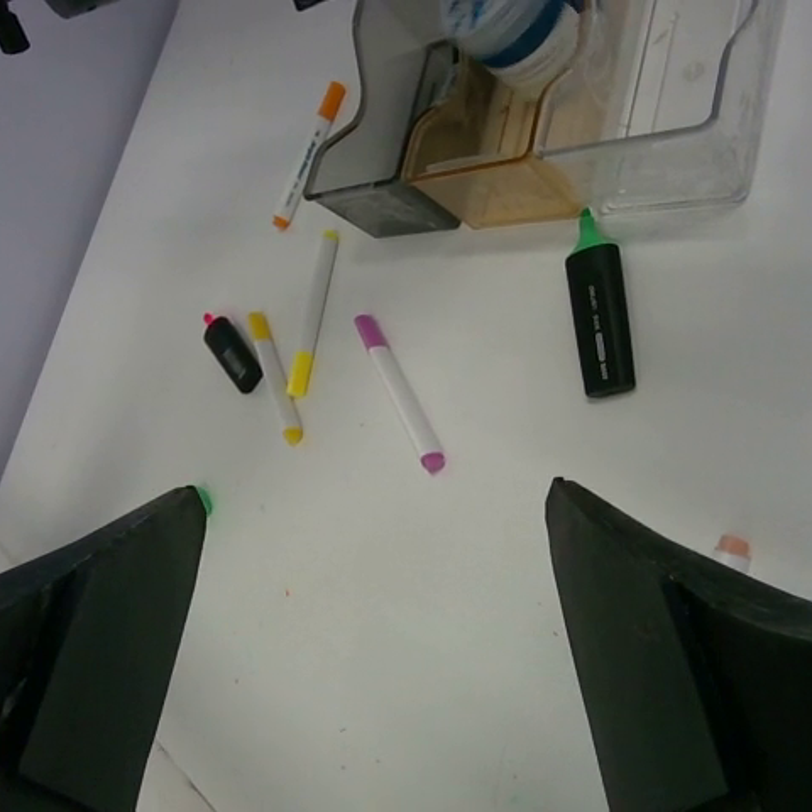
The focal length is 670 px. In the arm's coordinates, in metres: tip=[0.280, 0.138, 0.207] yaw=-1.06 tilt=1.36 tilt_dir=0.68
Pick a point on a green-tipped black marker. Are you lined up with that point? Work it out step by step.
Green-tipped black marker: pixel (594, 266)
Spot straight below the gripper: (662, 594)
Gap right in the image: about 0.001 m
Gap up in the image: about 0.152 m
Image right, in the arm's axes = (cos(yaw), sin(yaw)) = (cos(-1.06), sin(-1.06)) = (0.489, -0.872)
Image up, in the arm's axes = (-sin(yaw), cos(yaw)) = (0.872, 0.489)
Move = gap right * image right + gap up * image up = 0.001 * (0.489, -0.872) + 0.152 * (0.872, 0.489) = (0.133, 0.073) m
Target = tip + move = (0.280, 0.138) + (0.133, 0.073) = (0.413, 0.211) m
Length of the move = sqrt(0.133^2 + 0.073^2) = 0.152 m
Lined up (within 0.02 m)? 0.152 >= 0.02, so no
